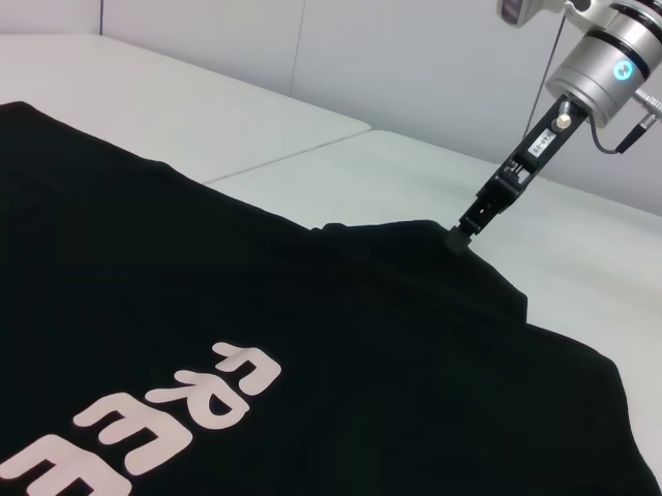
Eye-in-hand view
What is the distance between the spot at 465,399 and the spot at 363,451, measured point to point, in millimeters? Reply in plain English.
Straight line: 81 millimetres.

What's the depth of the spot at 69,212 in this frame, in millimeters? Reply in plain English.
486 millimetres, roughly.

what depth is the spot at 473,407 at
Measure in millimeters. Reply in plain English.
Close to 358 millimetres.

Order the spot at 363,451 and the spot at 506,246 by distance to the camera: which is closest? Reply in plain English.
The spot at 363,451, I think.

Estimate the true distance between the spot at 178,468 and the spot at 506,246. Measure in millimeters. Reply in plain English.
~397 millimetres

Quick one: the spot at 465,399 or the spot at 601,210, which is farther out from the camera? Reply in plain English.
My answer is the spot at 601,210.

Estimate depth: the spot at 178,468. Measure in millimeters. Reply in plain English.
I'd estimate 284 millimetres.

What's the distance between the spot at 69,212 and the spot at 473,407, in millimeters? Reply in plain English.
I get 328 millimetres.

